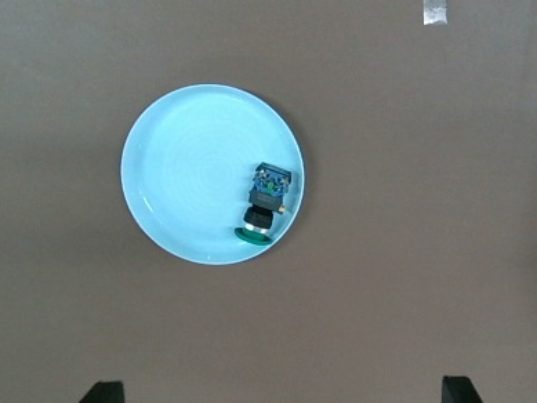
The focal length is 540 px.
> From the camera's view, does the small white scrap near (434, 0) add to the count of things on the gripper's left side?
No.
> If you swept your gaze across the photo from one side edge to the other, which edge, right or left, should you start from to reach the small white scrap near (434, 0) as late as possible?
Left.
